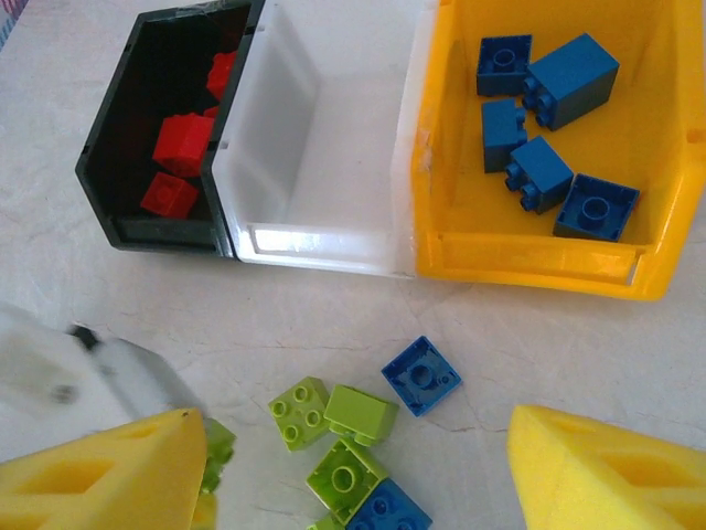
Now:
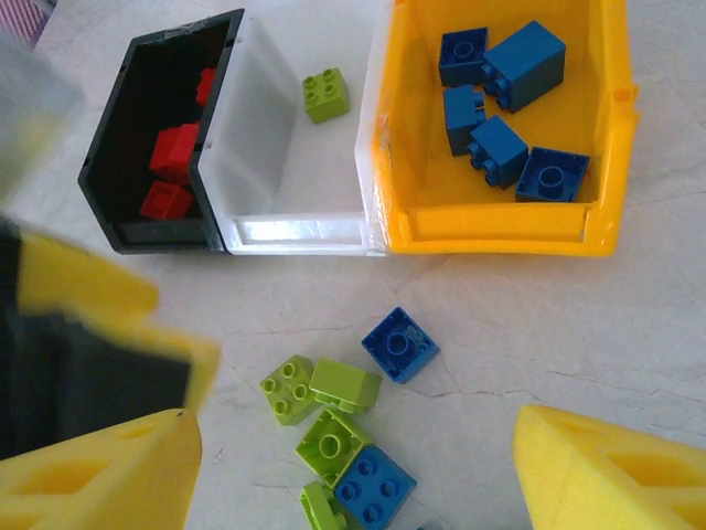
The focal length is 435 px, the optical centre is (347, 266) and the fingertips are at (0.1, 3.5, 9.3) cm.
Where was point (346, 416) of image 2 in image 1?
[362, 448]
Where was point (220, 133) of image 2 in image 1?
[237, 132]
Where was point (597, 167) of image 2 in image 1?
[649, 204]
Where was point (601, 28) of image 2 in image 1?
[673, 54]
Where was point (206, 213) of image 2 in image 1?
[217, 217]
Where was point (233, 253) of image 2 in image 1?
[243, 261]
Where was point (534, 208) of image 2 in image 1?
[579, 245]
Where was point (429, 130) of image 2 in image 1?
[461, 143]
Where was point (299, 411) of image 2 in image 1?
[311, 438]
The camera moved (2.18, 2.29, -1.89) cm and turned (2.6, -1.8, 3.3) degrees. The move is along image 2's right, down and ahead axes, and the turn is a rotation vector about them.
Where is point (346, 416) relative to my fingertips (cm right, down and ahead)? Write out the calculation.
Match in image 1: (362, 448)
Lens distortion: small
Without the rotation = (362, 448) rotated by (-2.6, 1.8, -3.3) degrees = (387, 470)
Disparity in y = 470 - 416 = 54 px
Pixels from centre = 470 - 266 = 204 px
Depth = (focal length · move down - pixels from centre · move ahead) / disparity = (435 · 2.29 - 204 · (-1.89)) / 54 = (996.15 - (-385.56)) / 54 = 1381.71 / 54 = 25.6 cm
Right of the camera = (x - centre x) · depth / focal length = (346 - 347) · 25.6 / 435 = -0.1 cm
Down from the camera = (y - centre y) · depth / focal length = (416 - 266) · 25.6 / 435 = 8.8 cm
From the fingertips = (right, down, depth) - fingertips = (-0.1, 8.8, 25.6) - (0.1, 3.5, 9.3) = (-0.2, 5.3, 16.3) cm
Is that point where the fingertips would close? no
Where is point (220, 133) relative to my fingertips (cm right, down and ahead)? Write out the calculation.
Match in image 1: (237, 132)
Lens distortion: small
Without the rotation = (237, 132) rotated by (-2.6, 1.8, -3.3) degrees = (246, 160)
Disparity in y = 160 - 133 = 27 px
Pixels from centre = 160 - 266 = -106 px
Depth = (focal length · move down - pixels from centre · move ahead) / disparity = (435 · 2.29 - (-106) · (-1.89)) / 27 = (996.15 - 200.34) / 27 = 795.81 / 27 = 29.5 cm
Right of the camera = (x - centre x) · depth / focal length = (220 - 347) · 29.5 / 435 = -8.6 cm
Down from the camera = (y - centre y) · depth / focal length = (133 - 266) · 29.5 / 435 = -9.0 cm
From the fingertips = (right, down, depth) - fingertips = (-8.6, -9.0, 29.5) - (0.1, 3.5, 9.3) = (-8.7, -12.5, 20.2) cm
Is that point where the fingertips would close? no
